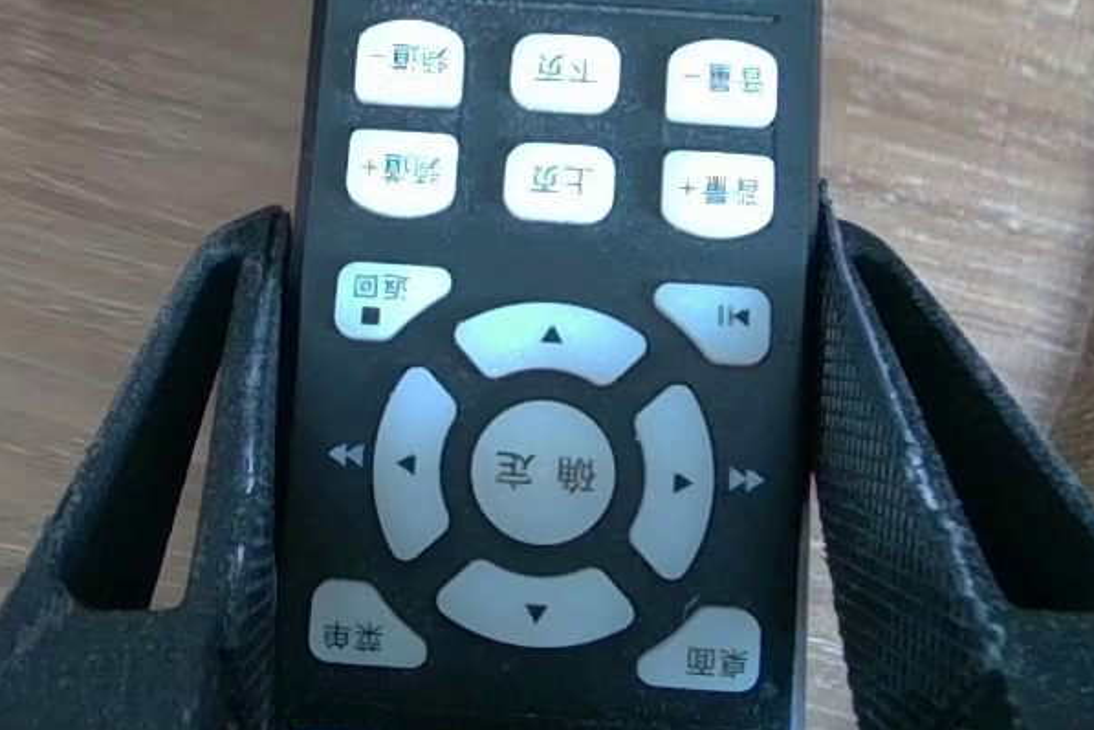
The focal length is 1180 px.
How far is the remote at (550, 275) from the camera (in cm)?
9.5
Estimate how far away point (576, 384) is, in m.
0.094
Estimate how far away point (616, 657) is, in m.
0.091
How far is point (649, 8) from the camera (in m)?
0.098
